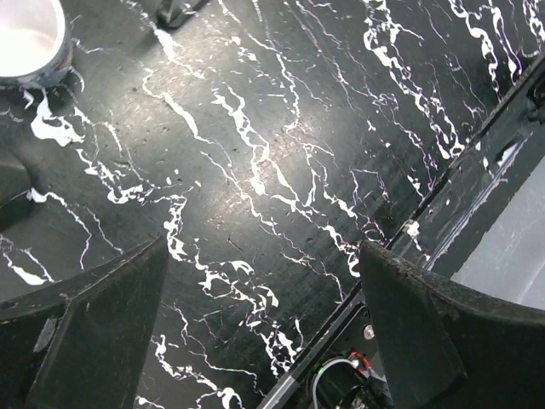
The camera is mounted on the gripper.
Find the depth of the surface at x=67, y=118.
approximately 28.4 cm

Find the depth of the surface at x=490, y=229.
approximately 50.9 cm

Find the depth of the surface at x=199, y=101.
approximately 32.4 cm

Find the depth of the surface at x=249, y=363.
approximately 37.9 cm

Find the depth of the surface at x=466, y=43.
approximately 44.3 cm

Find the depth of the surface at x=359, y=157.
approximately 40.1 cm

